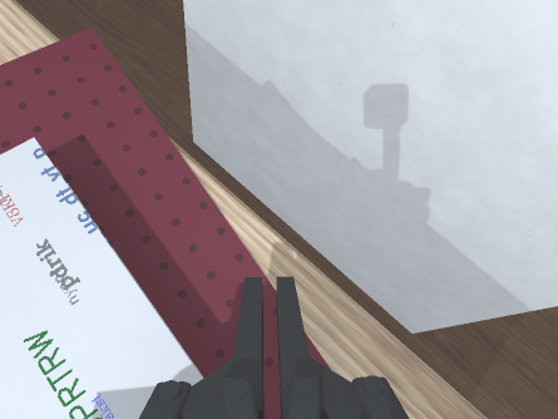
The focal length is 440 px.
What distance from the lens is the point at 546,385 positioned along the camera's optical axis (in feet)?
3.69

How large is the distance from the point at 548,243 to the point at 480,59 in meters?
0.28

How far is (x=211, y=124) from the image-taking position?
105.2cm

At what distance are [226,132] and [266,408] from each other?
3.007ft

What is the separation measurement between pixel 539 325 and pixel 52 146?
1326mm

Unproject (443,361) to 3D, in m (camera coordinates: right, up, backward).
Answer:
(0.416, -0.386, -1.107)

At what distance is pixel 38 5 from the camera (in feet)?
4.27

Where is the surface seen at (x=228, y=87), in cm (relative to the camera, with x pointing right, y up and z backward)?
(-10.0, 24.2, -86.4)

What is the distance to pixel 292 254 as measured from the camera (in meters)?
0.17

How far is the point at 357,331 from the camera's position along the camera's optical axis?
0.17 m

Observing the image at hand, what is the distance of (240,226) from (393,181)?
0.58 meters

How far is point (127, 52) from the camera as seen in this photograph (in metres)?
1.29

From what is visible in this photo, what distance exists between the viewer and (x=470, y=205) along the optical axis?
630 millimetres

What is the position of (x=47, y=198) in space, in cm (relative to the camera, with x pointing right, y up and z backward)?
(-7.5, 0.3, -14.0)

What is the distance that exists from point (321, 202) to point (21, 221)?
82.7 centimetres

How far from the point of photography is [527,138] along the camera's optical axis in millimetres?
491

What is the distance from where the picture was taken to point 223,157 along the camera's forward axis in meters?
1.15
